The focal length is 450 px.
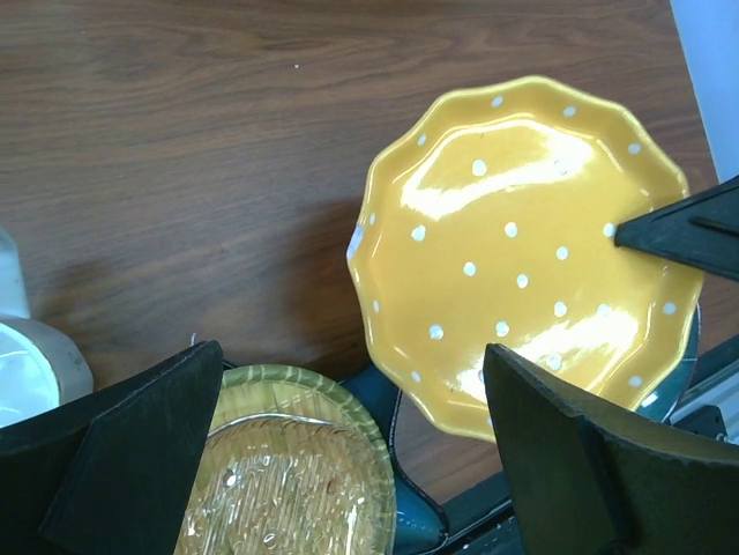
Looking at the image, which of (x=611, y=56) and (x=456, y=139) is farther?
(x=611, y=56)

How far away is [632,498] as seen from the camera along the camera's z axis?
0.217 feet

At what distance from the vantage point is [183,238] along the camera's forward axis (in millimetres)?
296

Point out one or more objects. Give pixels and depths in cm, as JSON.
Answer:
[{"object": "countertop", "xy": [174, 116], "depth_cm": 30.1}, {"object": "orange dotted plate", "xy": [520, 248], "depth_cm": 24.9}]

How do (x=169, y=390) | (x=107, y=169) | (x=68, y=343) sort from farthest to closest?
(x=107, y=169), (x=68, y=343), (x=169, y=390)

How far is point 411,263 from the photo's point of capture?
23.9 centimetres

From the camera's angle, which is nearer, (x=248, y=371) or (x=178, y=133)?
(x=248, y=371)

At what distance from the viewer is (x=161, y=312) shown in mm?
286

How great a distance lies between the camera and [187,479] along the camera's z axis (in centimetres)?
12.0

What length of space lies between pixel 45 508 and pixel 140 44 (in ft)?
1.044

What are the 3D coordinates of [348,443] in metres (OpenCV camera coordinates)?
(-0.018, 0.101, 0.280)

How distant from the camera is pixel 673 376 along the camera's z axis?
0.399m

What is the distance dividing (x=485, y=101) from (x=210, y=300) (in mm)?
209

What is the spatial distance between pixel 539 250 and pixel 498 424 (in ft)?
0.471

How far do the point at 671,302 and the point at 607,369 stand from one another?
51 mm

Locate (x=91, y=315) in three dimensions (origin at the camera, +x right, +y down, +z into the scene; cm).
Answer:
(-17.3, 2.1, 27.1)

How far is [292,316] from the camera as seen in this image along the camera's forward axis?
1.049 ft

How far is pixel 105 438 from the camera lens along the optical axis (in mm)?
83
